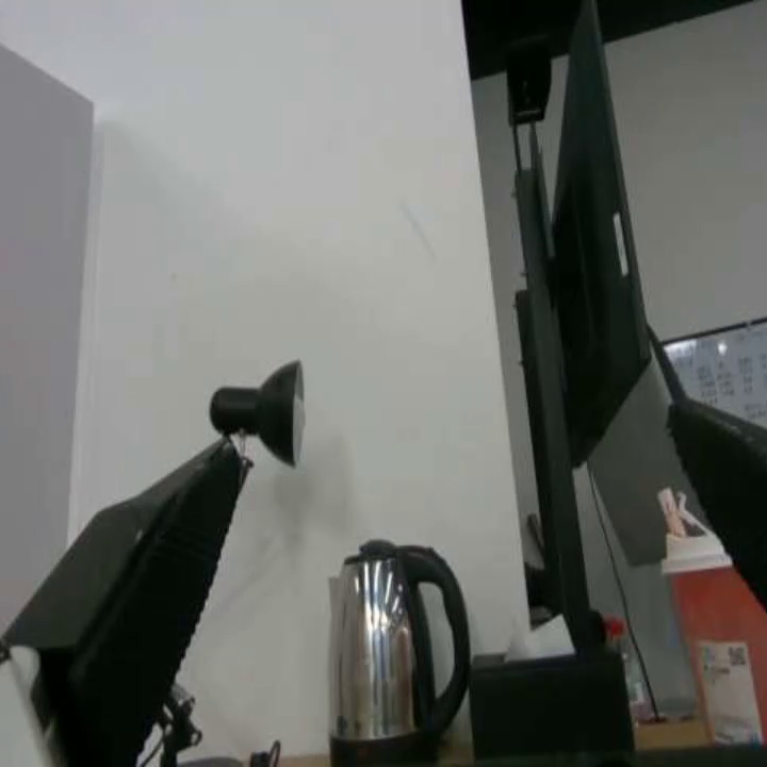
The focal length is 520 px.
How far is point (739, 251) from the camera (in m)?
2.57
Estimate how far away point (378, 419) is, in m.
0.86
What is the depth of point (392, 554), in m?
0.74
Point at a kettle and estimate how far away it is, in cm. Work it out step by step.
Pixel: (388, 715)
Opposite edges: (330, 652), (469, 652)
Span in pixels = 469 - 330 = 139 px
True span ~ 19.3 cm
Depth = focal length * true span / span in pixels = 520 * 19.3 / 139 = 72.2 cm
